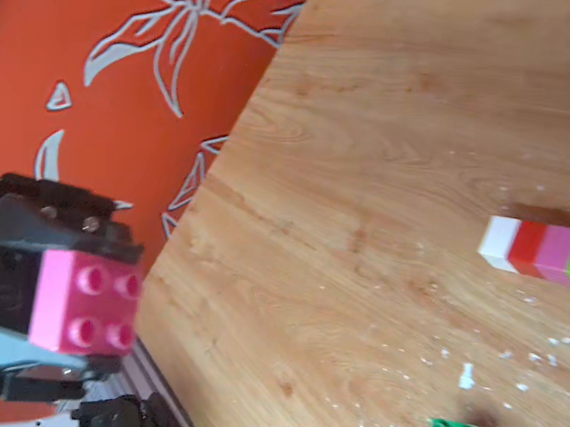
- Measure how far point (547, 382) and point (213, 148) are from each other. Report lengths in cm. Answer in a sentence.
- The real-world distance between point (547, 382) and point (213, 148) is approximately 58.7cm.
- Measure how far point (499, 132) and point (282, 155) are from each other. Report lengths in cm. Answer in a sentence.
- The real-world distance between point (499, 132) and point (282, 155) is approximately 26.8cm.
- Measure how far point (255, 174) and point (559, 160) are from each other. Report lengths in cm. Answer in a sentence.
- The real-world distance between point (255, 174) and point (559, 160) is approximately 36.2cm.
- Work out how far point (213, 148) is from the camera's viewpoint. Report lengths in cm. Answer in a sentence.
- The z-distance from the camera to point (213, 148) is 84.2cm.
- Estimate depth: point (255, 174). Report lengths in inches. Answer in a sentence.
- Measured from the camera, point (255, 174) is 27.9in away.
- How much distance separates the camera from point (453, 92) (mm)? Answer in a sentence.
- Measured from the camera, point (453, 92) is 561mm away.
